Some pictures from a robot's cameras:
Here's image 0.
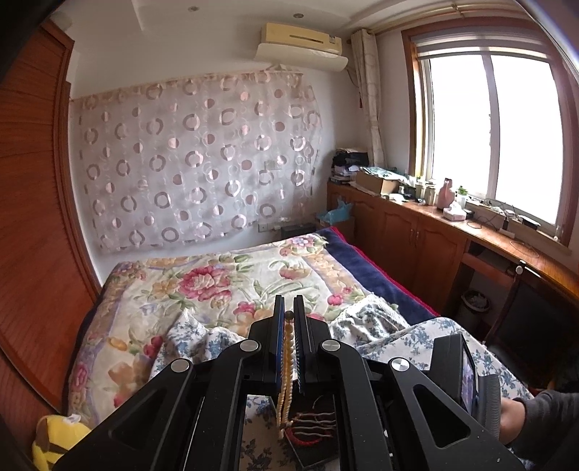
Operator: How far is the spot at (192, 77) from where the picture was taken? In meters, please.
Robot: roughly 1.33m
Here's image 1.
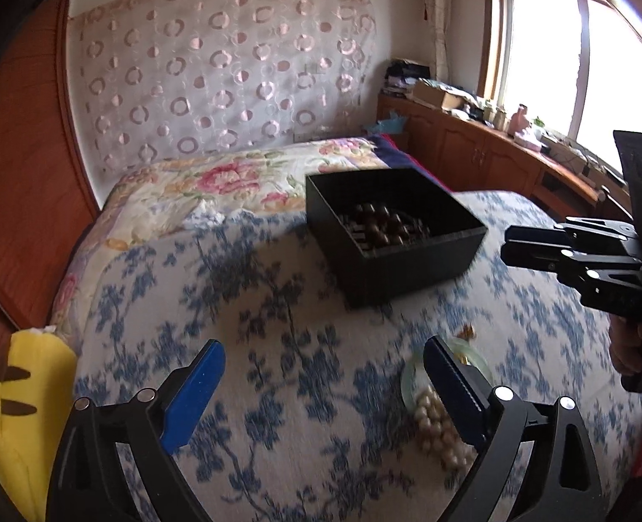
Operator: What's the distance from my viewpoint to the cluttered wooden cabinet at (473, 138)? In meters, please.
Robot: roughly 1.21m
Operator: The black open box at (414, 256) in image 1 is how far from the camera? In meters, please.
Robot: roughly 0.17m
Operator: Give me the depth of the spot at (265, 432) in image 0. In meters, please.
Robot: roughly 0.23m
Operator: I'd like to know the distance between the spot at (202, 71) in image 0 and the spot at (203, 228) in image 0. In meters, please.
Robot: roughly 1.43m
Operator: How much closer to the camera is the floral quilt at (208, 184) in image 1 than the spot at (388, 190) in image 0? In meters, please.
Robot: 0.66m
